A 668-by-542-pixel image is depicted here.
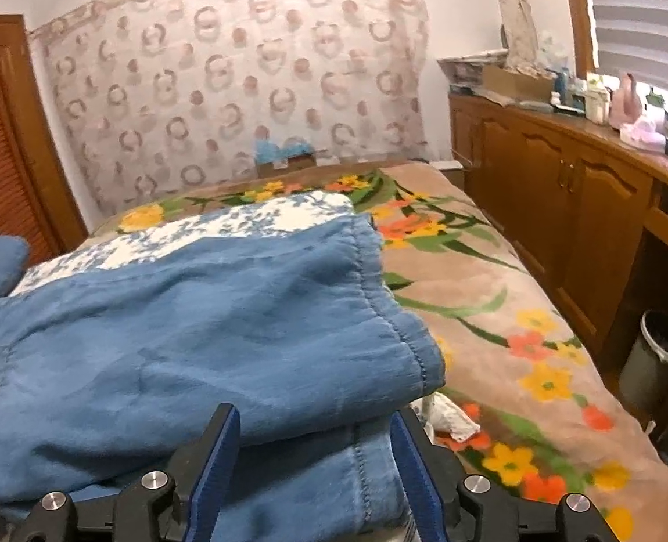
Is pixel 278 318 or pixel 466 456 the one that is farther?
pixel 466 456

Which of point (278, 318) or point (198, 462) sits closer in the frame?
point (198, 462)

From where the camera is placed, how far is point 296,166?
6.124ft

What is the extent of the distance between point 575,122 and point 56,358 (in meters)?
1.538

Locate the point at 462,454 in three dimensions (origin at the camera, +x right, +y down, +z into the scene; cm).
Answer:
(16.7, 22.5, 38.8)

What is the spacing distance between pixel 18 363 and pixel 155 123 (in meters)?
2.070

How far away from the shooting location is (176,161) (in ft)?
6.506

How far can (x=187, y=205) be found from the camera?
1350mm

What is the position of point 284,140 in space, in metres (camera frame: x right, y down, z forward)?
(-0.278, -0.779, 2.009)

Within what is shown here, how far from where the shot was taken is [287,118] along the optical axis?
1948mm

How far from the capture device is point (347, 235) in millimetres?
272

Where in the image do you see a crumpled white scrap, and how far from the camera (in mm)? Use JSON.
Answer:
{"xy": [452, 418], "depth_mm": 417}

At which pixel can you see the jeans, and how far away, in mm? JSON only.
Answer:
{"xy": [208, 342], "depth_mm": 171}

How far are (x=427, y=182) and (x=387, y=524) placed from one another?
123.4 centimetres

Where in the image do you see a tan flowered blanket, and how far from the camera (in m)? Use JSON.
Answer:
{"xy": [528, 371], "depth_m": 0.478}

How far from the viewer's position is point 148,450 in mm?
113

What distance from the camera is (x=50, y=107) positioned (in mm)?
1615

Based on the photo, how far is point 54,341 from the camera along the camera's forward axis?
0.738 ft

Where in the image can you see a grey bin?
(656, 360)

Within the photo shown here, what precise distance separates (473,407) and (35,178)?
1661mm

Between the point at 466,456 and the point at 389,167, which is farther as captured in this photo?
the point at 389,167
